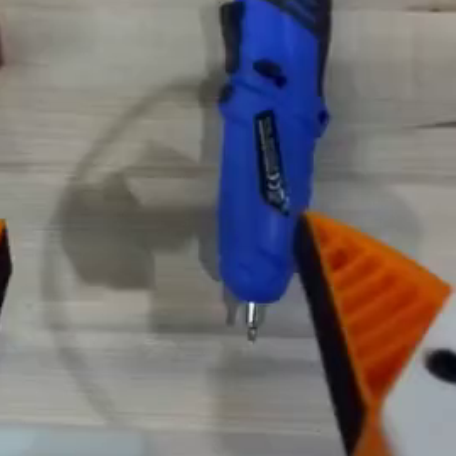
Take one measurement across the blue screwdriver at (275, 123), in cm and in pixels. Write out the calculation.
Physical span ≈ 5.1 cm
Edges: (224, 122), (325, 124)
Span in pixels = √((325 − 224)² + (124 − 122)²) = 101 px
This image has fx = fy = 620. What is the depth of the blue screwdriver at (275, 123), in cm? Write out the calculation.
Depth = focal length × physical span / span in pixels = 620 × 5.1 / 101 = 31.3 cm
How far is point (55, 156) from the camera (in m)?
0.350
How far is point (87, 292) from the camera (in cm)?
35.6
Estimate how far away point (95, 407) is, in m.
0.363
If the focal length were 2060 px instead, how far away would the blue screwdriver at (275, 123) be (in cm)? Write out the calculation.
Depth = focal length × physical span / span in pixels = 2060 × 5.1 / 101 = 104.0 cm
